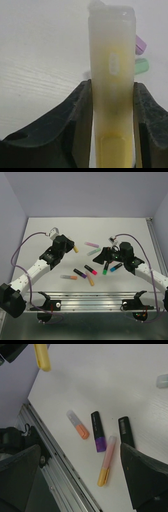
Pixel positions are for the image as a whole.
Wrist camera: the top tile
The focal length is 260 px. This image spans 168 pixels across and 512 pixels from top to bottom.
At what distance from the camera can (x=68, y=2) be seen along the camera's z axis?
1.182 ft

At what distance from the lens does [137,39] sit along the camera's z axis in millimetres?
406

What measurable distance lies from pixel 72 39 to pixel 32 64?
0.222ft

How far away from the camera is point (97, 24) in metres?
0.12

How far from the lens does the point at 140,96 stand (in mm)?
115

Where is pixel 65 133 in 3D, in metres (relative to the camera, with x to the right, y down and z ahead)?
(-0.005, 0.015, 0.082)

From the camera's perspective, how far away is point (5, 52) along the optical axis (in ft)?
1.05

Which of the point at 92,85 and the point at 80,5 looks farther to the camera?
the point at 80,5

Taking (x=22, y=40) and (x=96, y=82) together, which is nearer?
(x=96, y=82)

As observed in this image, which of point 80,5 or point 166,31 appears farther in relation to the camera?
point 166,31

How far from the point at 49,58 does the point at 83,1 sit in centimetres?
10.2

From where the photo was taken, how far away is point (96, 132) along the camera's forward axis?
151 millimetres

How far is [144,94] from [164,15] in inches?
15.41

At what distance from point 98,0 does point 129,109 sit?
27.7cm

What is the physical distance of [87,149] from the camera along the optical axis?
123mm

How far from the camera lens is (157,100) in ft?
1.49

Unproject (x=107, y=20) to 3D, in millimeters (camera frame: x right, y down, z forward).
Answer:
(11, -29, 116)
